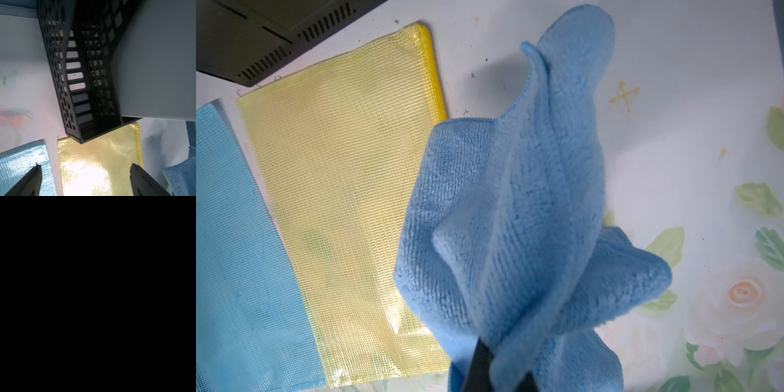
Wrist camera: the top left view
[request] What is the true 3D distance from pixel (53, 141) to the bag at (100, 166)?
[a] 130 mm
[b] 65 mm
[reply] a
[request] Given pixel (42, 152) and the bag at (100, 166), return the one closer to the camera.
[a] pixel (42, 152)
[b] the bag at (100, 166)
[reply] a
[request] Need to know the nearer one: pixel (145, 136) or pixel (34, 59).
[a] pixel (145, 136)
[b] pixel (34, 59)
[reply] b
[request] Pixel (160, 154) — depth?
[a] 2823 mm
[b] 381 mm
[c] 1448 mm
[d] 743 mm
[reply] b
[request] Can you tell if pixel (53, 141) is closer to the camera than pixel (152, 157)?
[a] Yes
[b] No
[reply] a
